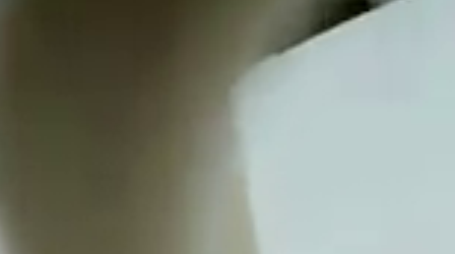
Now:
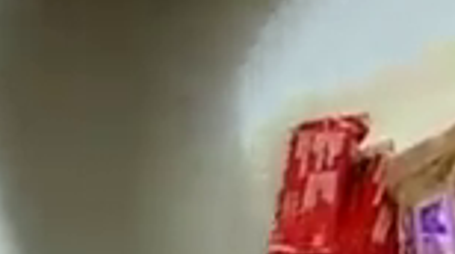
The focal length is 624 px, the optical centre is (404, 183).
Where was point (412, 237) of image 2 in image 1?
out of view
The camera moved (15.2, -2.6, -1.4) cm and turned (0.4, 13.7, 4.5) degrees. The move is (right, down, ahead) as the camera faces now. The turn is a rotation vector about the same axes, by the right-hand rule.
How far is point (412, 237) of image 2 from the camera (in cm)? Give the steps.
Match in image 1: out of view, so can't triangulate
Depth by eye ≈ 18.7 cm
